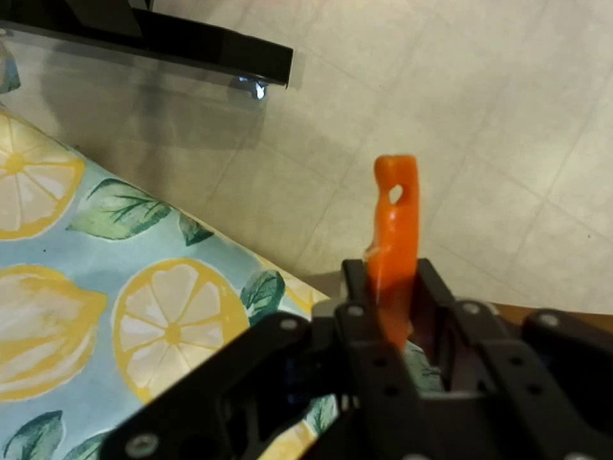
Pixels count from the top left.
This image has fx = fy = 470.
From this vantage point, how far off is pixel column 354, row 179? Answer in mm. 1058 mm
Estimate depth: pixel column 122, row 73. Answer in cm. 97.5 cm
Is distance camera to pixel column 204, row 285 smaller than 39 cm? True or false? True
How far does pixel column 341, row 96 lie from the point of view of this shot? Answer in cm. 105.5 cm
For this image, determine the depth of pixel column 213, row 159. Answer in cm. 100.7 cm
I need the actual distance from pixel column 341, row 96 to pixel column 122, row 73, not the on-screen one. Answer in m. 0.470 m
